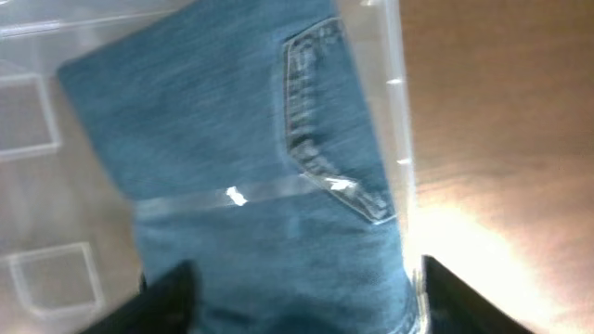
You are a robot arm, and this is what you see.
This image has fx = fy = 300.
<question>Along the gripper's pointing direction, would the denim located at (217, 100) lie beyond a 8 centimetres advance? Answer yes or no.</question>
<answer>yes</answer>
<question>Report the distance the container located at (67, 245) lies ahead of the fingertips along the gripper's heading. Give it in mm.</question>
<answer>Looks like 173 millimetres.</answer>
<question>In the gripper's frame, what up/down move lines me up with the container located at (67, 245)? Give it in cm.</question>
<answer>It's 13.2 centimetres down.</answer>
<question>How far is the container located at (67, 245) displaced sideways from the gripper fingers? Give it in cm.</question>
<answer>Close to 23.6 centimetres left.</answer>
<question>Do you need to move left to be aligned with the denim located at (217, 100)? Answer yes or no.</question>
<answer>yes</answer>
